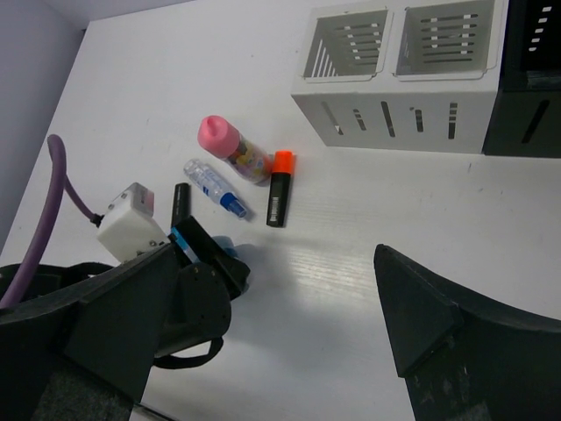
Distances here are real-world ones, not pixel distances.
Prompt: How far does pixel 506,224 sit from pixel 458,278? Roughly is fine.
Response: 7 cm

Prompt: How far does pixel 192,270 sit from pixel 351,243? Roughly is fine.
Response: 23 cm

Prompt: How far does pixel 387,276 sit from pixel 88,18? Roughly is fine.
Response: 96 cm

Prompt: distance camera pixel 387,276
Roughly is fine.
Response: 13 cm

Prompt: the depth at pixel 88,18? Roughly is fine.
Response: 80 cm

